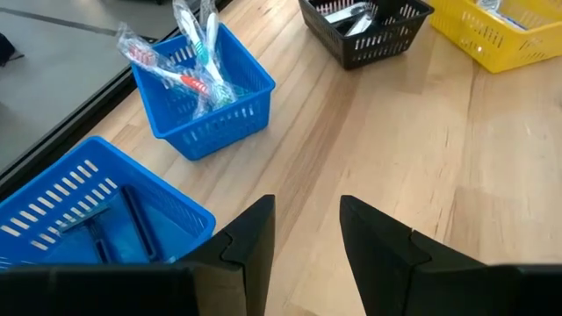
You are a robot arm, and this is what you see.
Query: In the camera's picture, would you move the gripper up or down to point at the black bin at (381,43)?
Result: Up
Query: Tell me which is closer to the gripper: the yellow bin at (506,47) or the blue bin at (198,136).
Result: The blue bin
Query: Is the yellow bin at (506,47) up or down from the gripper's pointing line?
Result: Up
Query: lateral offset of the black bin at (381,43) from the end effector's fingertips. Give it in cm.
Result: Right by 10.0 centimetres
